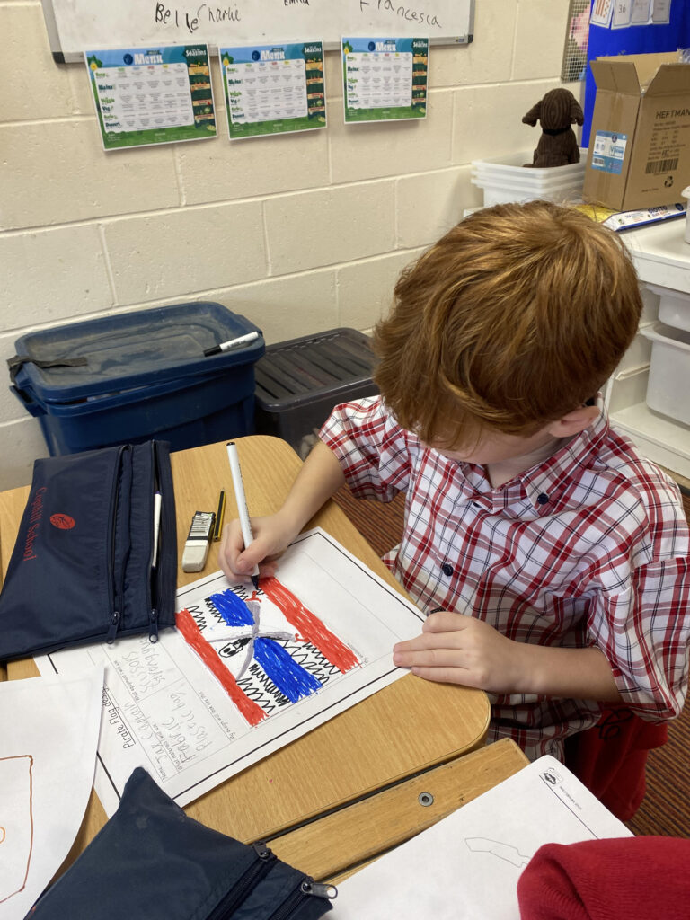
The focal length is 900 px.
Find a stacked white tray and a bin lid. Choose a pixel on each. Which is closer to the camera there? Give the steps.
Stacked white tray: pixel (527, 180), depth ≈ 227.9 cm
Bin lid: pixel (132, 350), depth ≈ 195.8 cm
Compare the depths: 195.8 < 227.9
Answer: bin lid
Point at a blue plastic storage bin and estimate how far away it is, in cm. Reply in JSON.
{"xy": [141, 379], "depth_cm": 182.3}
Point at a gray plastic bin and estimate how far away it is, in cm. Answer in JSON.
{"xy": [310, 382], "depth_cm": 214.6}
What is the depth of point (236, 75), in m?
1.984
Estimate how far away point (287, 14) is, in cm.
198.0
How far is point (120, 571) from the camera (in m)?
1.183
